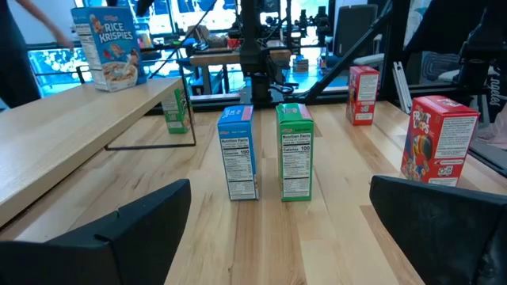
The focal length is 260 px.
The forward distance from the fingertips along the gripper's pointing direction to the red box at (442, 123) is 21.4 cm.
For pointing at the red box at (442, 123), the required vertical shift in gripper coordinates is down.
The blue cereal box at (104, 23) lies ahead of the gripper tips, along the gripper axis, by 35.4 cm.
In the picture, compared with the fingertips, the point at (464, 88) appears higher.
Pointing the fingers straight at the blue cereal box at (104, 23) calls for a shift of 25.5 cm left and 10.1 cm up.
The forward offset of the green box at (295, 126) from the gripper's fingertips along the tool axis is 21.8 cm.
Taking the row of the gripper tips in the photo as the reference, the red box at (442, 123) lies above it.
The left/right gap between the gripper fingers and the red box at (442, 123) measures 22.4 cm right.
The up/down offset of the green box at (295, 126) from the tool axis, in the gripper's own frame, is 3.3 cm down.
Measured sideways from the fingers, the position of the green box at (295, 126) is 3.9 cm right.
